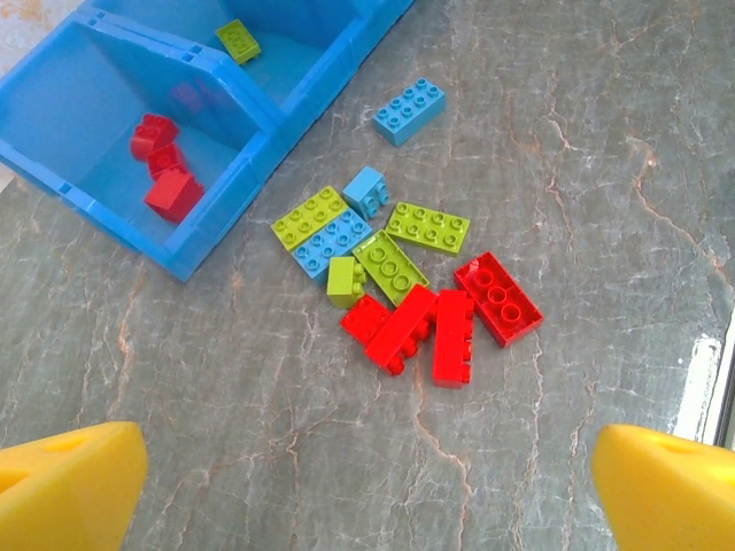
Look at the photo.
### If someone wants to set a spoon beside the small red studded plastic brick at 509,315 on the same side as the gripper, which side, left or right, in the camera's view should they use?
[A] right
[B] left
[B] left

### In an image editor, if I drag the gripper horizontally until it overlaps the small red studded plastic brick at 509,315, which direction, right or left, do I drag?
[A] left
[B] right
[B] right

